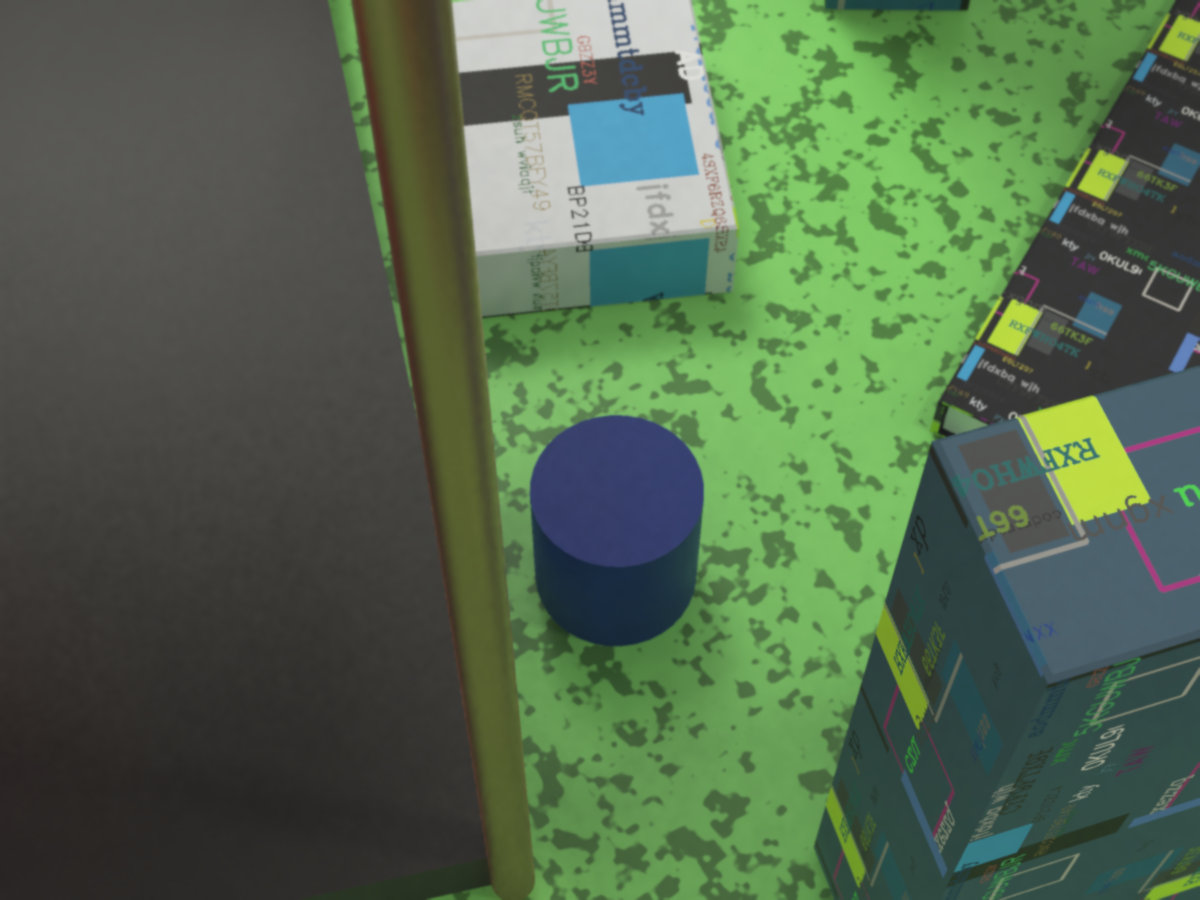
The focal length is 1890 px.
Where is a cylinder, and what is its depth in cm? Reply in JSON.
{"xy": [616, 529], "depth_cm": 40.4}
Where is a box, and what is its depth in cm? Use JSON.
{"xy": [591, 154], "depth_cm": 47.3}
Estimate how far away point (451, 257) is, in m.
0.21
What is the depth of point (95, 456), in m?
0.44
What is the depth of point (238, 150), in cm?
48.6
